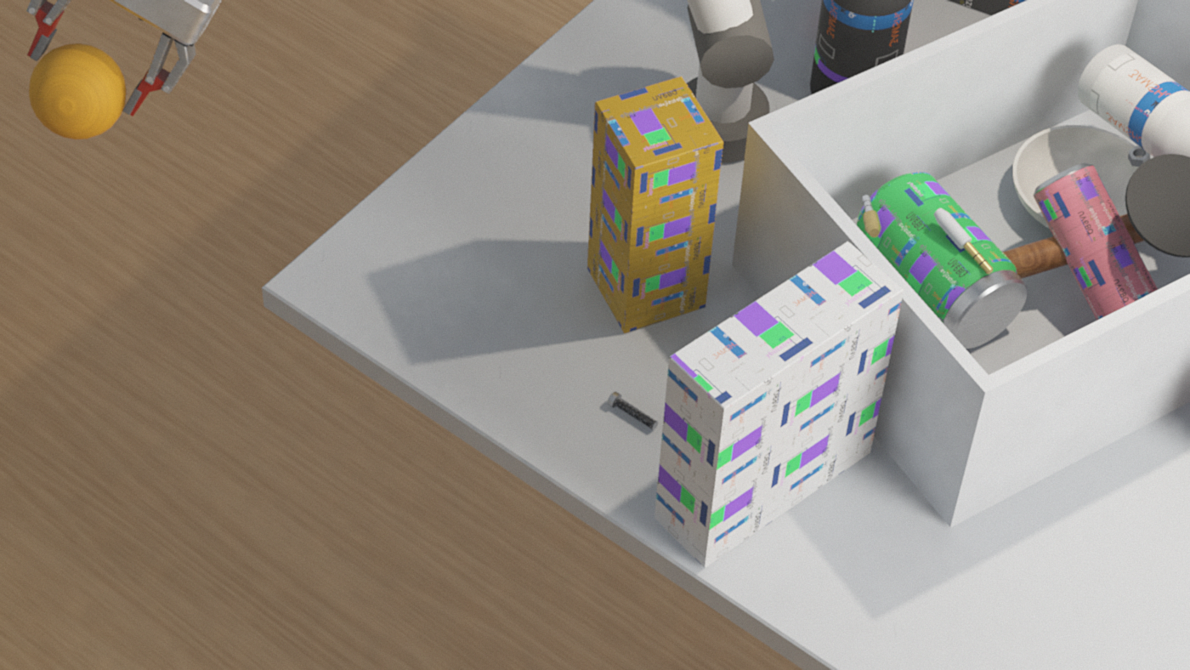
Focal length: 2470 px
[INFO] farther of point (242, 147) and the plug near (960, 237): point (242, 147)
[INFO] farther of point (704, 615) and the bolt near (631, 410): point (704, 615)
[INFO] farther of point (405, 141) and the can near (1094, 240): point (405, 141)
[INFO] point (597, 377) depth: 195 centimetres
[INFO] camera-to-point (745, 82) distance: 203 centimetres
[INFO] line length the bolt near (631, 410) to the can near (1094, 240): 39 centimetres
